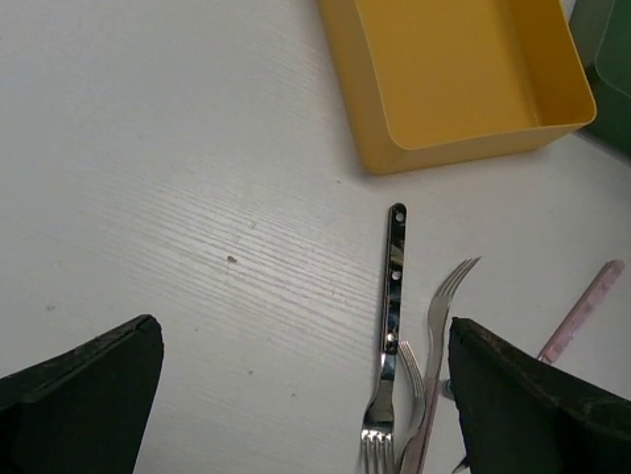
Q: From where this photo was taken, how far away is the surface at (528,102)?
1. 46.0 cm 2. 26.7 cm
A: 1
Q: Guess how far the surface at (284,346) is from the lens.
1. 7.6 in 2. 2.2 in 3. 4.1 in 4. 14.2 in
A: 4
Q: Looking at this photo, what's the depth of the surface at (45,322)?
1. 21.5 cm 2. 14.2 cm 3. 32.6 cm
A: 3
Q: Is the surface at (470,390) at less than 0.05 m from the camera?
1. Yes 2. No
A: 2
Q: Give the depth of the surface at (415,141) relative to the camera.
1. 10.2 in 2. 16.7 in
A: 2
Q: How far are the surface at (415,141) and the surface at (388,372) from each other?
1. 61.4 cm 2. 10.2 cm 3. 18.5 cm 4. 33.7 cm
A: 3
